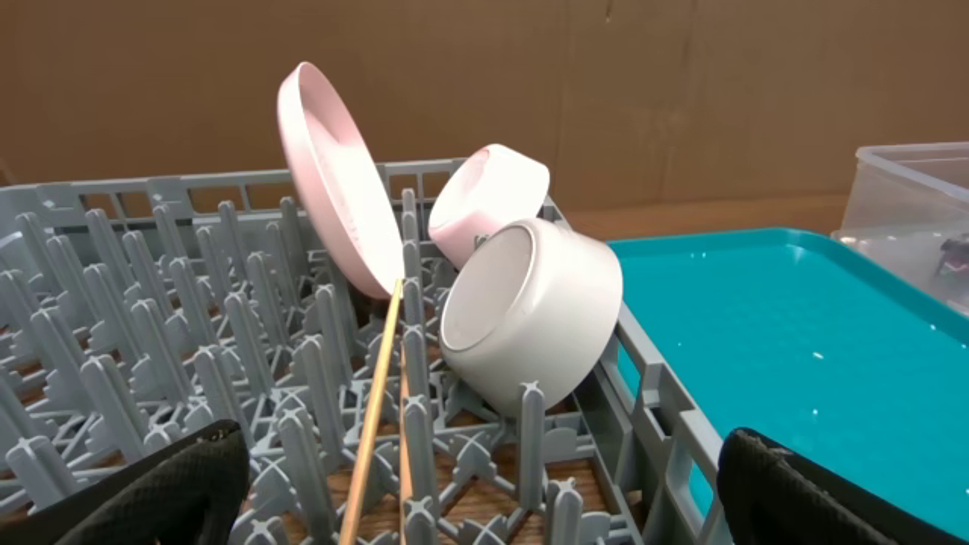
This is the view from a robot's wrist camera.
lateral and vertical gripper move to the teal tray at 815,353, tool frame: 25 cm to the right / 15 cm down.
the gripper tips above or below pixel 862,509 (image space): Above.
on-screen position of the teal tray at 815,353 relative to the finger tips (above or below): Above.
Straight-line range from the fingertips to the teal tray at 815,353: 38 cm.
